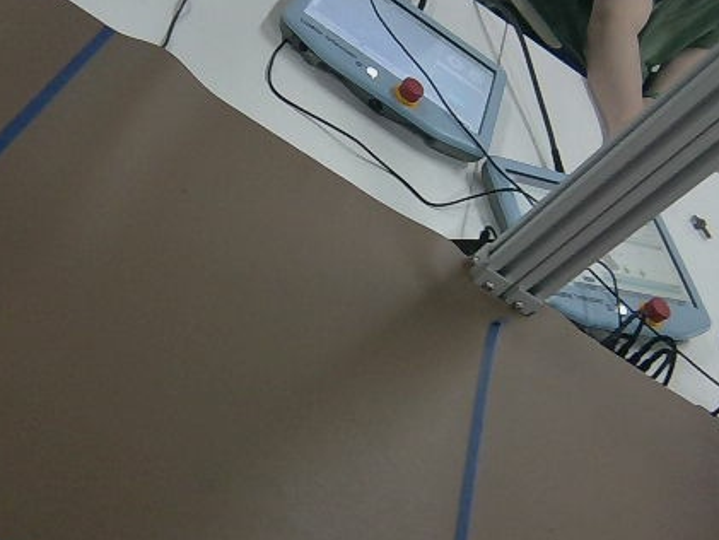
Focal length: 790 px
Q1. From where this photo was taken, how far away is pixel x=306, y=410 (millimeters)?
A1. 534 mm

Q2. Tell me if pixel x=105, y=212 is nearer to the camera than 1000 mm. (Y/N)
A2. Y

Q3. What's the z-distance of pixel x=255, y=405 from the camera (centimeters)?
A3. 51.5 cm

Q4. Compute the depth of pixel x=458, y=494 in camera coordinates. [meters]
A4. 0.564 m

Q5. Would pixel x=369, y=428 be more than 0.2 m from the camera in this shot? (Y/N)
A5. Y

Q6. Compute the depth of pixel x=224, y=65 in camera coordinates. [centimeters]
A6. 85.4 cm

